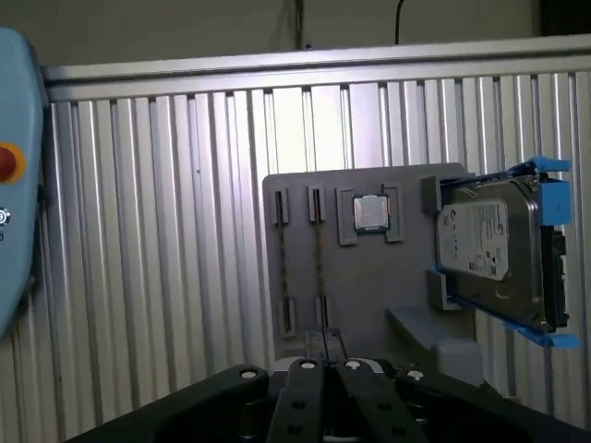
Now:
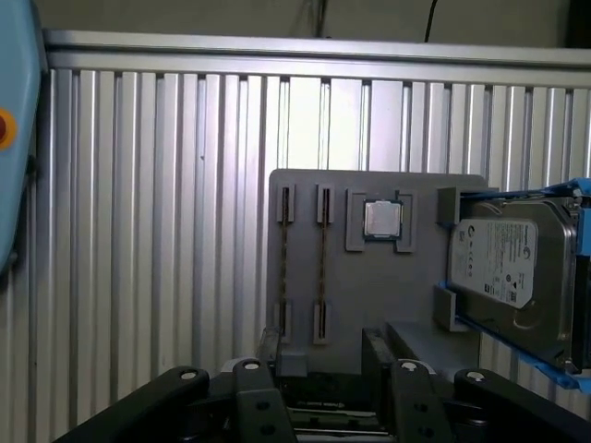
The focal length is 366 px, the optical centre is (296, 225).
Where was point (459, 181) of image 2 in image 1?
[439, 170]
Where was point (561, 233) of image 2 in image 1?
[526, 208]
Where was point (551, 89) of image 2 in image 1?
[517, 76]
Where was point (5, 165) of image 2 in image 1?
[17, 196]
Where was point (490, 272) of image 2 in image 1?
[473, 251]
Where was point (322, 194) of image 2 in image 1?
[312, 194]
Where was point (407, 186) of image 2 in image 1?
[391, 180]
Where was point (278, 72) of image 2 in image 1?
[261, 85]
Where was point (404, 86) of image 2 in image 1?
[380, 86]
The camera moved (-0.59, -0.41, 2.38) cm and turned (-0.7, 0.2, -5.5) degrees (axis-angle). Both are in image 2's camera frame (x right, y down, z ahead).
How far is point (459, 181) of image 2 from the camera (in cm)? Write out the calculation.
Match in image 1: (439, 170)
Lens distortion: small
With the camera's turn undone = (439, 170) rotated by (0.7, -0.2, 5.5) degrees = (443, 179)
Shift in x = 443 - 459 = -16 px
Pixels from centre = 443 - 296 = 147 px
Depth = (focal length * move right - pixels from centre * move ahead) / shift = (366 * (-0.59) - 147 * 2.38) / (-16) = (-215.94 - 349.86) / (-16) = -565.8 / (-16) = 35.4 cm
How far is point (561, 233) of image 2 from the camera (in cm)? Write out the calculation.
Match in image 1: (526, 208)
Lens distortion: small
With the camera's turn undone = (526, 208) rotated by (0.7, -0.2, 5.5) degrees = (525, 226)
Shift in x = 525 - 561 = -36 px
Pixels from centre = 525 - 296 = 229 px
Depth = (focal length * move right - pixels from centre * move ahead) / shift = (366 * (-0.59) - 229 * 2.38) / (-36) = (-215.94 - 545.02) / (-36) = -760.96 / (-36) = 21.1 cm
